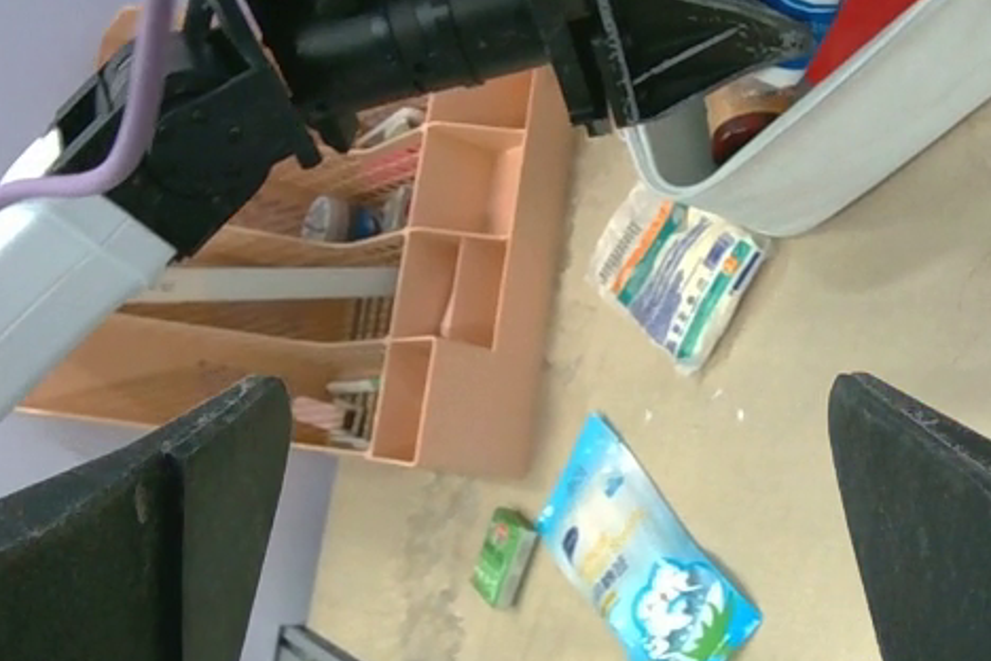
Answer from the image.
approach-axis distance from fingertips to the blue pack at (672, 604) (centimeters): 10
lateral correction for the blue pack at (672, 604): right
